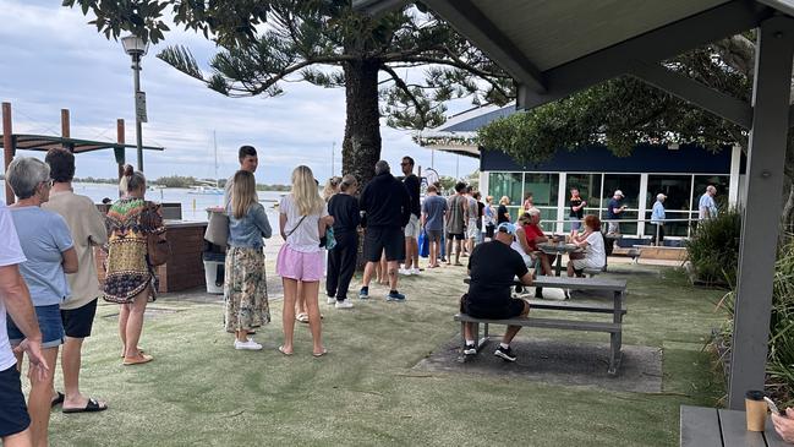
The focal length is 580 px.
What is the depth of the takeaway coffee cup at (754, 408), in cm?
236.7
